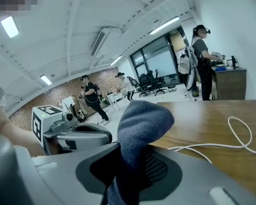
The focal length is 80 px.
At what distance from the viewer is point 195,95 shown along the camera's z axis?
66.02 inches

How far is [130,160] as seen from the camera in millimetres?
70

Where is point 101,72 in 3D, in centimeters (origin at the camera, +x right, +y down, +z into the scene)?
(-181.7, -204.8, 491.8)

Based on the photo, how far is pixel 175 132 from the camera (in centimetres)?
22.4

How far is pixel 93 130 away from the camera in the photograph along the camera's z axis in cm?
15.4

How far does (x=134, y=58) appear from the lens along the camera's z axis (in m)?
4.566

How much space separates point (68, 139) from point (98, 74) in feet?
17.759

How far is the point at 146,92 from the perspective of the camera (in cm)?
394.0

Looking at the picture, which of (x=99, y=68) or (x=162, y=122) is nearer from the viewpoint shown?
(x=162, y=122)

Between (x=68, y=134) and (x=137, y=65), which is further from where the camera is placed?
(x=137, y=65)

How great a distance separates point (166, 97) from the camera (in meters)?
2.487

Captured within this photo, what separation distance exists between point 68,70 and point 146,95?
157.02 inches

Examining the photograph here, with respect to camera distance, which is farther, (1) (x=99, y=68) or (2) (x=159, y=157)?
(1) (x=99, y=68)

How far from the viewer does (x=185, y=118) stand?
0.854ft

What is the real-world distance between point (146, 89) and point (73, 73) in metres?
4.302

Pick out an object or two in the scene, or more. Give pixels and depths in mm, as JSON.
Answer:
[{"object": "cloth", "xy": [138, 132], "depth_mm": 74}]

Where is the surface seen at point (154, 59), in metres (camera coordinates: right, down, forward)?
(1.419, -2.396, 3.796)

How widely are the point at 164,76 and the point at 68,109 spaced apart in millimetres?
5415
